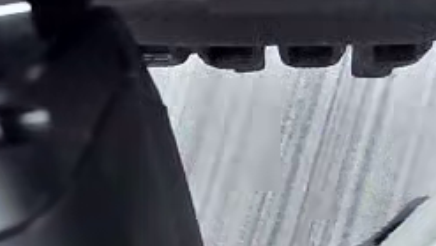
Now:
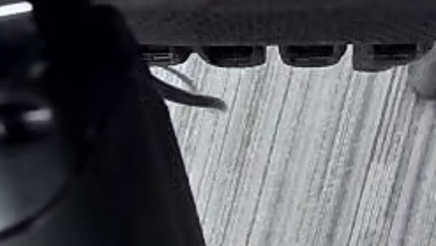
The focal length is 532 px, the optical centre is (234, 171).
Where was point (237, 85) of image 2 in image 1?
hidden
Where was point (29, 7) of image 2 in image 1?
on the gripper
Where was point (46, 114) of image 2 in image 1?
on the gripper
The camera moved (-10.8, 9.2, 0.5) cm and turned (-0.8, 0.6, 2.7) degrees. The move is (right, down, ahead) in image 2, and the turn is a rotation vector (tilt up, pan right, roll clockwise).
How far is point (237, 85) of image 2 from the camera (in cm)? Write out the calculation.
Same point in image 1: hidden, so can't triangulate
Depth ≈ 65.8 cm
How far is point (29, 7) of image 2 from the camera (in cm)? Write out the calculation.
Same point in image 1: it moves with the camera, so can't triangulate
Depth ≈ 4.5 cm
